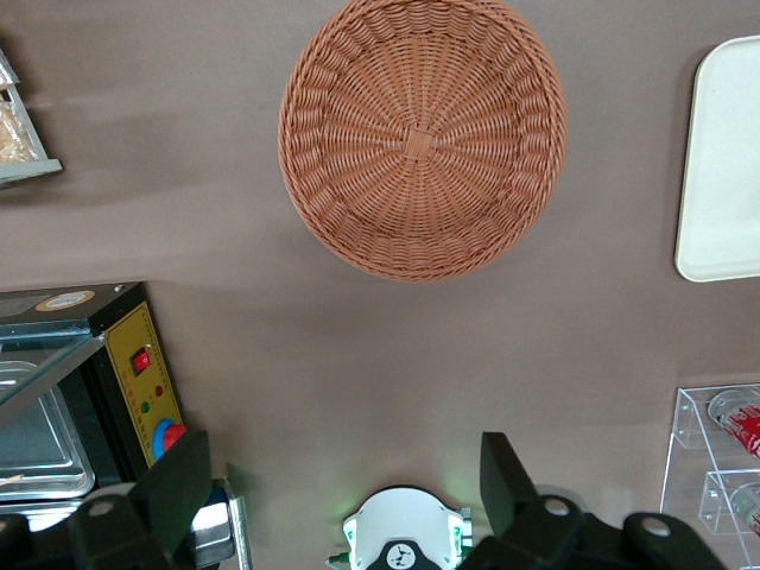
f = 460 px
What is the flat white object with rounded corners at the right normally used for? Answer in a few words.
Carrying or serving things
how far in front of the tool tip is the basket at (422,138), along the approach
37.4 cm
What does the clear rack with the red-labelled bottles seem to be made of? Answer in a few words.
Clear plastic
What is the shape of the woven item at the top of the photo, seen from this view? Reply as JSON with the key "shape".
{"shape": "round"}
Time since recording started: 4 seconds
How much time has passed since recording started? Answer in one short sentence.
4 seconds have passed since recording started.
